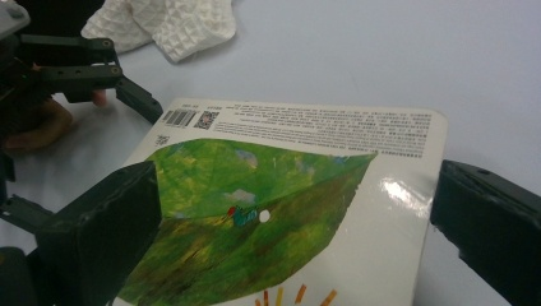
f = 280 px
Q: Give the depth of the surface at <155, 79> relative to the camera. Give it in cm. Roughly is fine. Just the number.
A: 27
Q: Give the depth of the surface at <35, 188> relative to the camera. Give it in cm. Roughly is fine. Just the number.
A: 23
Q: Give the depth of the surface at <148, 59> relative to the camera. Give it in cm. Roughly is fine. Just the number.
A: 30
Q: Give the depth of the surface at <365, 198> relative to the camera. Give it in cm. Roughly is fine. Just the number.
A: 11
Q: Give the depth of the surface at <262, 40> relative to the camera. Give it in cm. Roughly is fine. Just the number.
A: 26
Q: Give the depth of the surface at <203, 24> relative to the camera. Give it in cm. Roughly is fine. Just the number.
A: 26
